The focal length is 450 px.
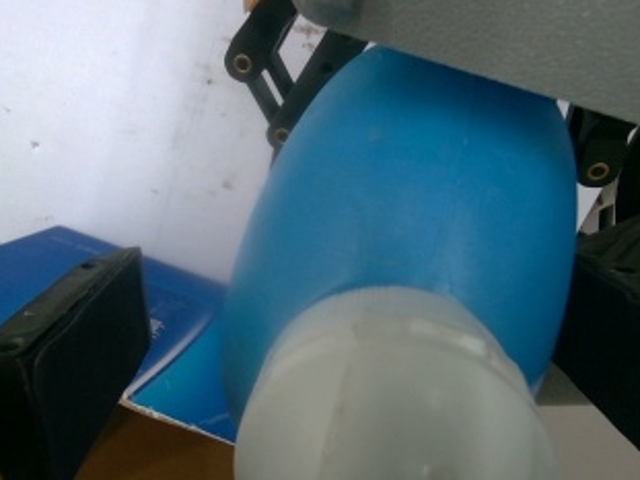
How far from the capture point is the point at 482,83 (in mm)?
79

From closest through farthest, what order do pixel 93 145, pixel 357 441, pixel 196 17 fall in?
1. pixel 357 441
2. pixel 196 17
3. pixel 93 145

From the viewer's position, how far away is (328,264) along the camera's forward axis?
0.071m

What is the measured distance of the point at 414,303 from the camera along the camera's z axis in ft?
0.201

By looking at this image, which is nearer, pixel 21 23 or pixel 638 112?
pixel 638 112

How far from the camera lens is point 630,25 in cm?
7.0

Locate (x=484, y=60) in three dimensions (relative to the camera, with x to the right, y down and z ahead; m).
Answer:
(0.023, -0.025, 0.064)

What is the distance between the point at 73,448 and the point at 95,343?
0.017m

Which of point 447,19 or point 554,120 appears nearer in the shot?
point 447,19

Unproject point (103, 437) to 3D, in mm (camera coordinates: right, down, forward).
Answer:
(-148, 136, 299)

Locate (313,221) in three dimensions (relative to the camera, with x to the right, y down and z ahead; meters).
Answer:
(-0.001, -0.003, 0.074)

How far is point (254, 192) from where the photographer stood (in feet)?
1.128

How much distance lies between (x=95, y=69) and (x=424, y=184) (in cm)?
33.3

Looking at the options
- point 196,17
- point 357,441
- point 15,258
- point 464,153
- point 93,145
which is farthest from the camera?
point 93,145

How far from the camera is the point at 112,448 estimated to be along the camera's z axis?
0.962 feet

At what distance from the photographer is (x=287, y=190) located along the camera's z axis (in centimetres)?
7.9

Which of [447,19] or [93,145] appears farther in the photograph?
[93,145]

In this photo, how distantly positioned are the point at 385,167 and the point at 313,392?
3.8 centimetres

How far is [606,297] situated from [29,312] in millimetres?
99

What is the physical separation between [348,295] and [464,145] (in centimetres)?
3.2

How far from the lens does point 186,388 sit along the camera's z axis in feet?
0.754

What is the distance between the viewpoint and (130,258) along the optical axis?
0.091 metres

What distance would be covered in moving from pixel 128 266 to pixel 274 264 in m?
0.034
